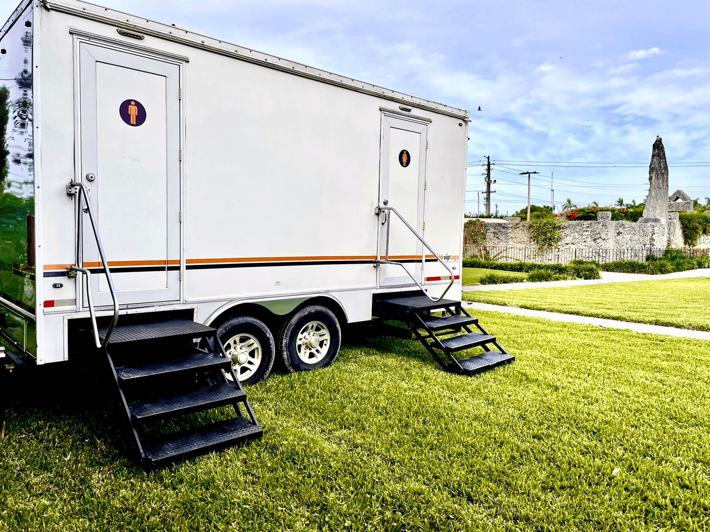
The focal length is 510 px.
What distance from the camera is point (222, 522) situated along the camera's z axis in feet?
9.45

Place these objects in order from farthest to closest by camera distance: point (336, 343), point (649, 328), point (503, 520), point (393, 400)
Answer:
point (649, 328) > point (336, 343) > point (393, 400) > point (503, 520)

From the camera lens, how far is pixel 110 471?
3.36m

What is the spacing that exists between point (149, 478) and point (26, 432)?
131 cm

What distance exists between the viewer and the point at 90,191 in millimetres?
4047

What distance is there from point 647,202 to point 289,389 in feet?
85.9

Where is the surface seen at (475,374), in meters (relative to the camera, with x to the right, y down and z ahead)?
(1.33, 1.20, 5.68)

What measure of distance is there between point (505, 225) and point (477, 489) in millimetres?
21716

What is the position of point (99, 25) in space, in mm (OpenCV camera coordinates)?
(-2003, -1881, 4016)

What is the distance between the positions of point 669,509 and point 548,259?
845 inches

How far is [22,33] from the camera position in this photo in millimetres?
3871

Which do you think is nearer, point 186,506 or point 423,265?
point 186,506

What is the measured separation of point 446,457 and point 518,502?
25.4 inches

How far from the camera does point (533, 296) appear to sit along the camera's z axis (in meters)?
12.2

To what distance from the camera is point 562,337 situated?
7.68m

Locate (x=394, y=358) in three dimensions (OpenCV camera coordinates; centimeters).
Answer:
(48, 113, 623)

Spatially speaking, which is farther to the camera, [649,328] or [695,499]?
[649,328]

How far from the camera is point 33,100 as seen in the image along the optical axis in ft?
12.3

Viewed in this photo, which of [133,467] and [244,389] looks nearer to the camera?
[133,467]

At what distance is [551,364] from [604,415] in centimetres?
163

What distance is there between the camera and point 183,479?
10.9 ft

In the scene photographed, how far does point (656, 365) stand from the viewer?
6141 mm

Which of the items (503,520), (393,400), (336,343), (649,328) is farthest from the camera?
(649,328)
